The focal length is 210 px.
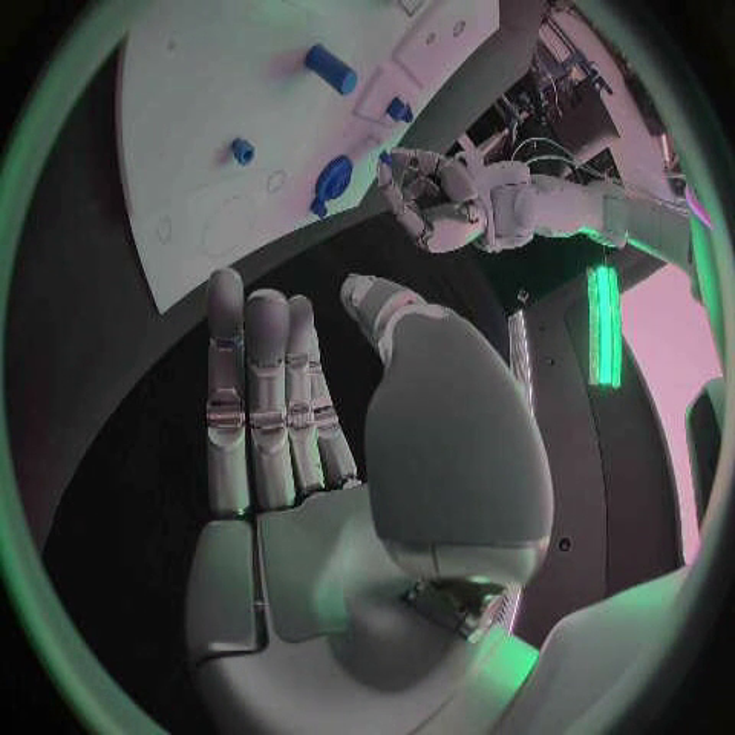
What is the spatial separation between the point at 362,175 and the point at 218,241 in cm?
25.9

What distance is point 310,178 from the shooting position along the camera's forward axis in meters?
0.208

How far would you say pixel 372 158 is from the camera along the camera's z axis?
27.4 centimetres

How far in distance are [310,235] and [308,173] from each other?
17.3cm

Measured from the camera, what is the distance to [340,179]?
0.781ft

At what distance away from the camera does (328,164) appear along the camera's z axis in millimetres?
210

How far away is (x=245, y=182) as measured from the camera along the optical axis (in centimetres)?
13.9

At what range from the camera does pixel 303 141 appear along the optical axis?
15.1cm

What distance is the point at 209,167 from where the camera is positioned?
9.7 cm

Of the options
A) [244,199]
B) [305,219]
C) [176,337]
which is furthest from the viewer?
[305,219]

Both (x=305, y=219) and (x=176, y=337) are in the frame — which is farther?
(x=305, y=219)

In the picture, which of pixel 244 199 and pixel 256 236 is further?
pixel 256 236

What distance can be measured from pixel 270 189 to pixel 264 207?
0.021 m

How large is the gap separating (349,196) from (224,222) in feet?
0.856

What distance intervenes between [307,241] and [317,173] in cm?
17.3

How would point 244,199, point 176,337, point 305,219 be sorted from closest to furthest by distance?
point 244,199
point 176,337
point 305,219

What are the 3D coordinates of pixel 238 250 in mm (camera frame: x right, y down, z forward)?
(-146, -111, 204)

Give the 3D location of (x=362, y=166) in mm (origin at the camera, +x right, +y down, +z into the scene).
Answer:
(1, -260, 273)

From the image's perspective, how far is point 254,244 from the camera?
0.224m

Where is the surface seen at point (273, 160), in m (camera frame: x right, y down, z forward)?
(-0.081, -0.153, 0.143)

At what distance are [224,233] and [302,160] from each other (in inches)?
4.02

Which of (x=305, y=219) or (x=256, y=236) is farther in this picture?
(x=305, y=219)

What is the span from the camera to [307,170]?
0.192m
